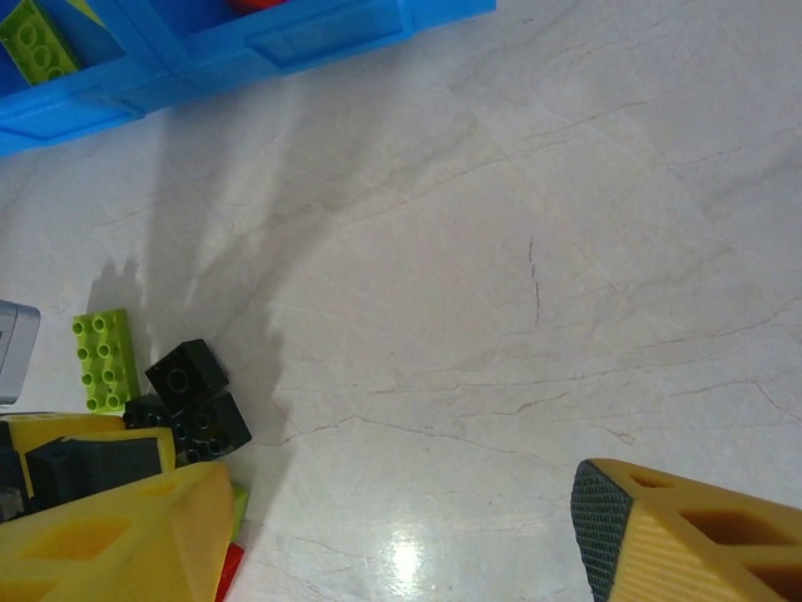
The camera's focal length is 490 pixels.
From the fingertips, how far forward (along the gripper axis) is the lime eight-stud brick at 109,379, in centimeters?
About 18.1 centimeters.
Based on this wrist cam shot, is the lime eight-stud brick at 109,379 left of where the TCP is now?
yep
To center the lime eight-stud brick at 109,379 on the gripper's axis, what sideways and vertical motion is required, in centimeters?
Left: 17.9 centimeters and down: 10.3 centimeters.
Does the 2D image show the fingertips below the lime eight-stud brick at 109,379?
Yep.
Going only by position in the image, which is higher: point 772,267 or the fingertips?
Point 772,267.
